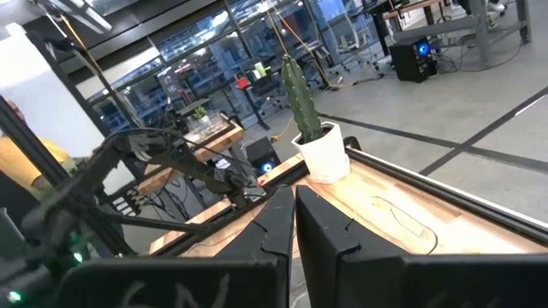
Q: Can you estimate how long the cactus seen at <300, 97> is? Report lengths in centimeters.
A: About 24.2 centimeters.
